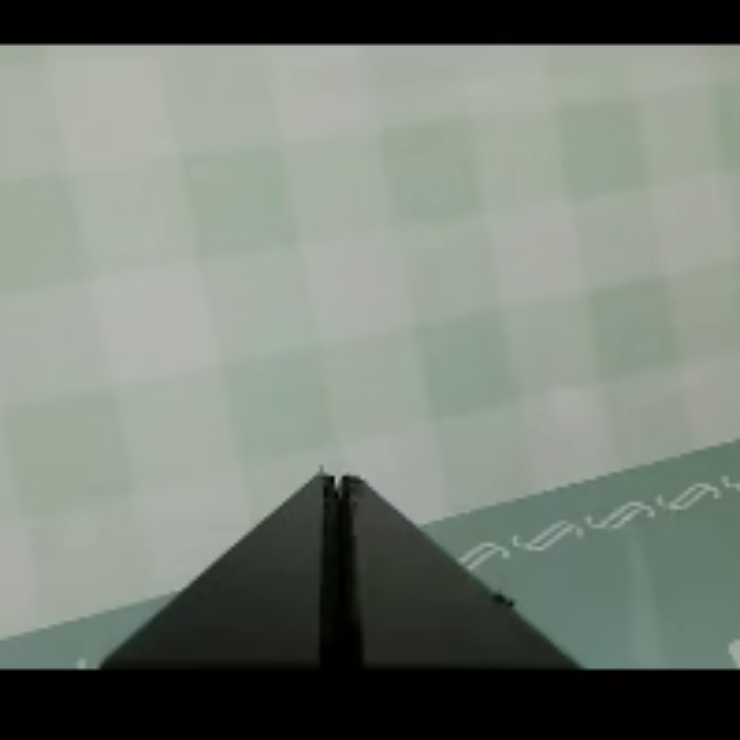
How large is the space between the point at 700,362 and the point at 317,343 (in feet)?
0.560

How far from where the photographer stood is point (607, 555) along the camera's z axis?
1.224 feet

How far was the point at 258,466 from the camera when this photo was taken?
1.086 feet

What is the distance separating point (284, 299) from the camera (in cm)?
33.5

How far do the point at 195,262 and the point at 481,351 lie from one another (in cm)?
11.8

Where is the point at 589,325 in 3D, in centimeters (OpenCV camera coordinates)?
(9.1, -1.9, 37.4)

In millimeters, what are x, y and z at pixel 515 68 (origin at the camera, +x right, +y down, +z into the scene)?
(59, -123, 366)

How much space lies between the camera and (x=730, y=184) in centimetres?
39.6

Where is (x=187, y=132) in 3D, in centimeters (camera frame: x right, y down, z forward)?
(-6.7, -8.7, 32.6)

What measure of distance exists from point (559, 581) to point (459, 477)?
0.062m

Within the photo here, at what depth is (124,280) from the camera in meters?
0.318

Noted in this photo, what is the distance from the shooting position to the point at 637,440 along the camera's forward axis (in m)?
0.379

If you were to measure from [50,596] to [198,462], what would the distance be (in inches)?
2.69

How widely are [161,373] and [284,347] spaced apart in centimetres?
4.6

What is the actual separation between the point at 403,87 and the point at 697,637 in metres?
0.261

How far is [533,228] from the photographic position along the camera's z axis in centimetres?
36.7

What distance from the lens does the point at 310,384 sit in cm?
33.8

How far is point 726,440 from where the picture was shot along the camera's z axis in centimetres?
39.2
